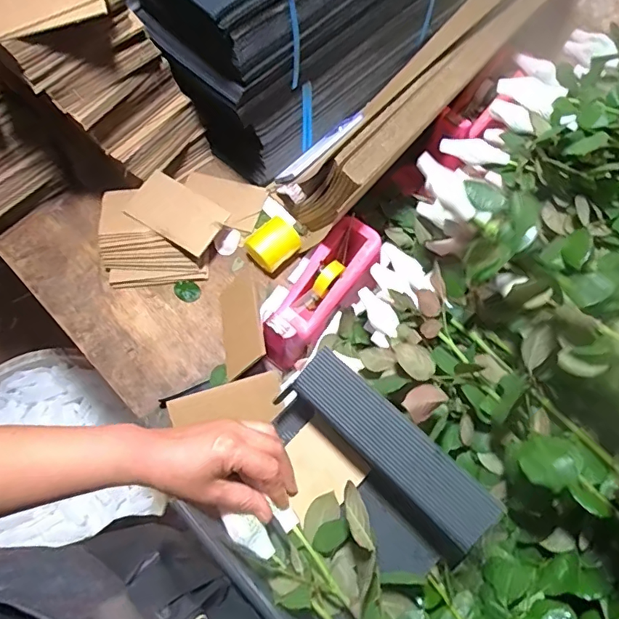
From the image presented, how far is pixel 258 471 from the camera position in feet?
1.488

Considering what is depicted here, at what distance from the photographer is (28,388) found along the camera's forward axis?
1.174m

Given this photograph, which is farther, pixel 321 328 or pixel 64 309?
pixel 64 309

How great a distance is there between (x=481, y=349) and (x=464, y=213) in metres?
0.160

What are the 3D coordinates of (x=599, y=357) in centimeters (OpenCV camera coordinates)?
(26.3, 4.4, 44.3)

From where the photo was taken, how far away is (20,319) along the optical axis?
1.701m

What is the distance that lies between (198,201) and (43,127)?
0.819 ft

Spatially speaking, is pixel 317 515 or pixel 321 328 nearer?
pixel 317 515

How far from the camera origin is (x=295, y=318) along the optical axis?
24.79 inches

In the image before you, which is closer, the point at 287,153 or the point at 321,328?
the point at 321,328

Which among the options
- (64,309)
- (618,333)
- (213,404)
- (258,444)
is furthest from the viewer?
(64,309)

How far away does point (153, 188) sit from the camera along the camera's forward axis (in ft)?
2.483

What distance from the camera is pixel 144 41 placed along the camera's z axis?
61.9 cm

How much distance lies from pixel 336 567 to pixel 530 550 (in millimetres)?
225

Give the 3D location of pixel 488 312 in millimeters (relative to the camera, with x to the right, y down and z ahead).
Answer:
(235, 4, 641)

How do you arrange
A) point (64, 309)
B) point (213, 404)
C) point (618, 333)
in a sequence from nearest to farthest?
point (618, 333) → point (213, 404) → point (64, 309)

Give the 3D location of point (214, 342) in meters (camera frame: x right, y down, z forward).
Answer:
(-0.134, 0.047, 0.701)

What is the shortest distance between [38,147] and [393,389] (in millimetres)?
630

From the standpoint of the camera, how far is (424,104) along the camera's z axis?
59.1 cm

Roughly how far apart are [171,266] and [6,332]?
128.0 centimetres

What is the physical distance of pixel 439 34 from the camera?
2.684ft

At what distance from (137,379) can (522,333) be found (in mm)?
499

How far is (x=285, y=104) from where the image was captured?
68.1 centimetres
